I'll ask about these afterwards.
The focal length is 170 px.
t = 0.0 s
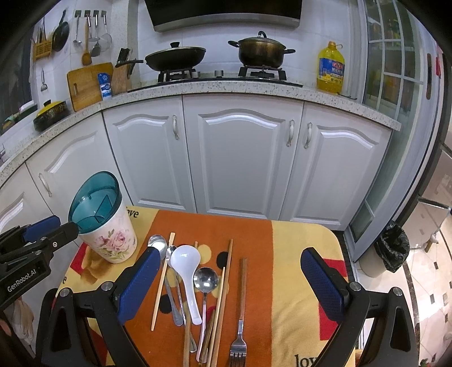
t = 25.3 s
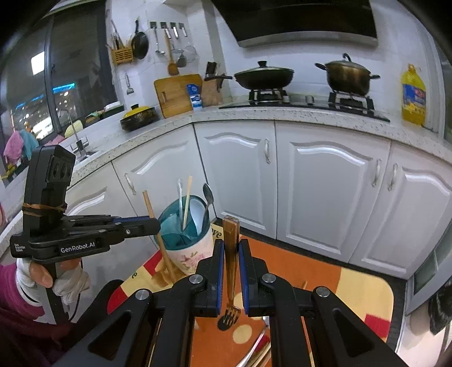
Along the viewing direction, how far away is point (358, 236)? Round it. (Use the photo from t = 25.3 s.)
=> Roughly 24 inches
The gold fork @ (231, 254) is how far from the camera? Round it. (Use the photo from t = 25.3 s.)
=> Roughly 4 inches
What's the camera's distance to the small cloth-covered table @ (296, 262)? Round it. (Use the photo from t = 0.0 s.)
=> Roughly 11 inches
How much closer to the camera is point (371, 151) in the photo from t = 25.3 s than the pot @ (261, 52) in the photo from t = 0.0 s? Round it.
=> 6 inches
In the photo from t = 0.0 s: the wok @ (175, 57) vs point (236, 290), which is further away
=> The wok @ (175, 57)
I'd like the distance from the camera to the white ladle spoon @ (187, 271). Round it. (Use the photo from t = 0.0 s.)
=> Roughly 11 inches
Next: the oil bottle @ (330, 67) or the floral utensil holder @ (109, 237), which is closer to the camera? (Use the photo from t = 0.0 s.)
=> The floral utensil holder
